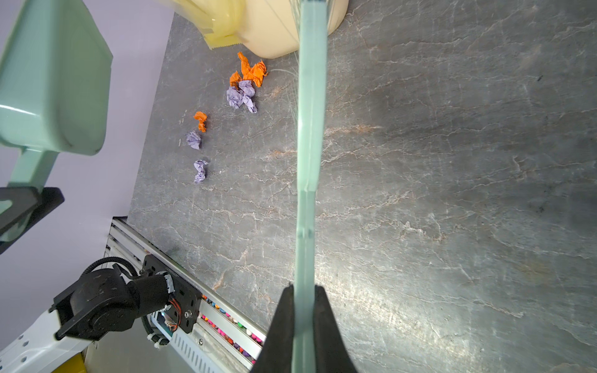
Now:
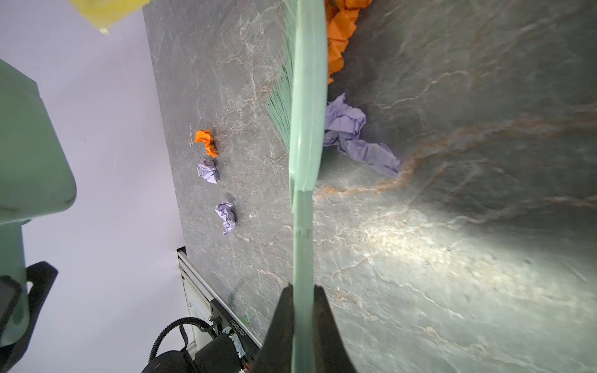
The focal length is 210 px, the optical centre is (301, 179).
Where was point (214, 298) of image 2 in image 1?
[149, 254]
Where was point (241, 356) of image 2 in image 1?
[169, 292]
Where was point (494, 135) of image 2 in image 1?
[336, 131]
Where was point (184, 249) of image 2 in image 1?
[123, 217]
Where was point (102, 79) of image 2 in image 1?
[116, 54]
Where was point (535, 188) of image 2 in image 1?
[343, 148]
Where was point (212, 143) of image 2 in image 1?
[204, 122]
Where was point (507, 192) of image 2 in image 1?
[337, 150]
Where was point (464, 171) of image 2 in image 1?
[327, 143]
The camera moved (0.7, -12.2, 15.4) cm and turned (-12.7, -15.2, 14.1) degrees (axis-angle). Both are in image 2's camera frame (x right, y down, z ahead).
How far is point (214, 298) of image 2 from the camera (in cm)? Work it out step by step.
Same point in image 1: (149, 254)
Lens distortion: small, but non-square pixels can throw off triangulation
Depth by eye ~ 42.9 cm
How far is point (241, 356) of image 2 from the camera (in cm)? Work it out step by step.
Same point in image 1: (169, 292)
Lens distortion: small, but non-square pixels can throw off triangulation
Depth by eye ~ 34.3 cm
